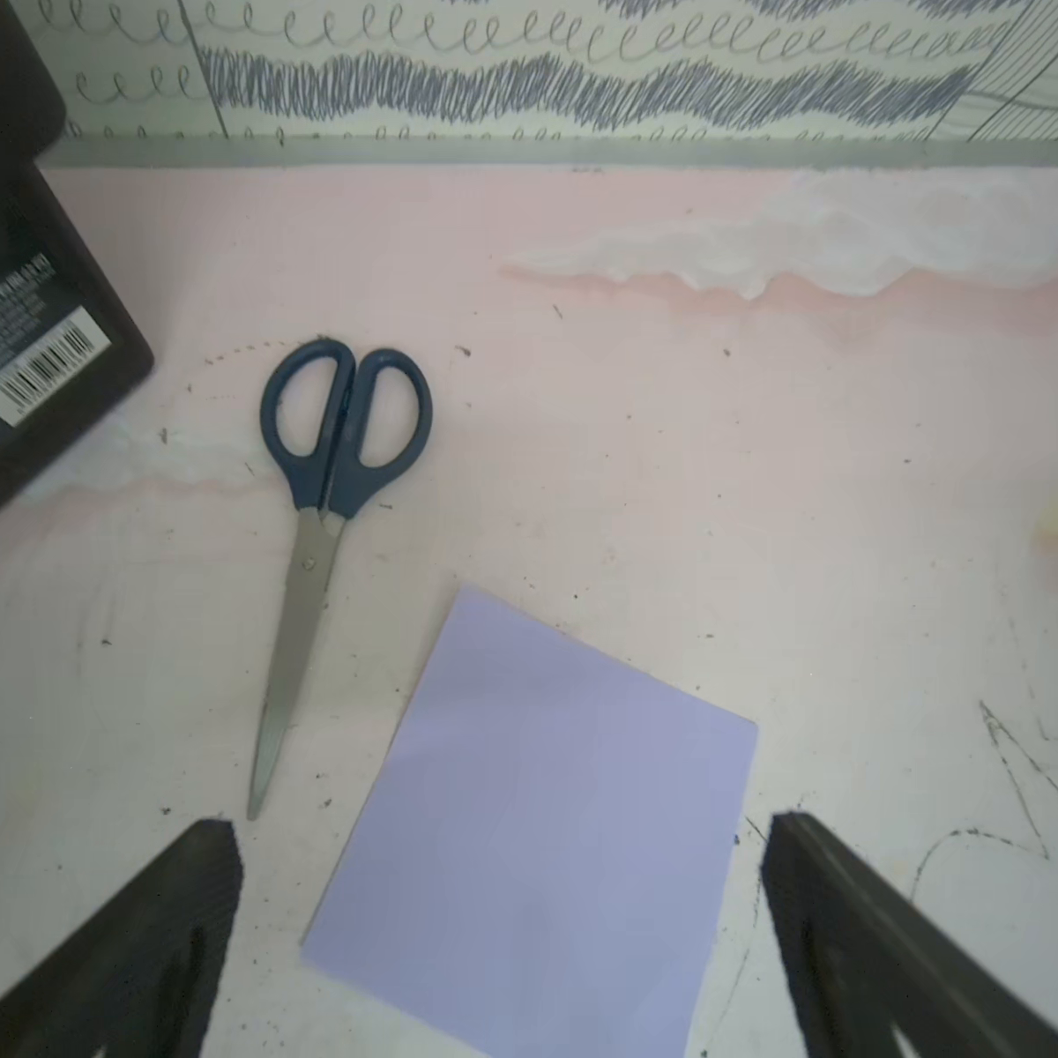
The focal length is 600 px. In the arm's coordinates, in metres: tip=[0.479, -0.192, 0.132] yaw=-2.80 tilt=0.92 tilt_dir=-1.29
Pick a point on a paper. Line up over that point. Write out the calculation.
Paper: pixel (527, 887)
Where the gripper would land: (476, 833)
Offset right in the picture: about 0.017 m
Offset up in the picture: about -0.016 m
Picture right, in the arm's axes = (cos(yaw), sin(yaw)) = (cos(-2.80), sin(-2.80)) = (-0.942, -0.335)
Picture up, in the arm's axes = (-sin(yaw), cos(yaw)) = (0.335, -0.942)
Move = offset right * picture right + offset up * picture up = 0.017 * (-0.942, -0.335) + (-0.016) * (0.335, -0.942) = (-0.021, 0.009) m
Target = tip + move = (0.479, -0.192) + (-0.021, 0.009) = (0.458, -0.183) m
Distance to move = sqrt((-0.021)^2 + 0.009^2) = 0.023 m
Lined up before the move (within 0.02 m)? 0.023 >= 0.02, so no
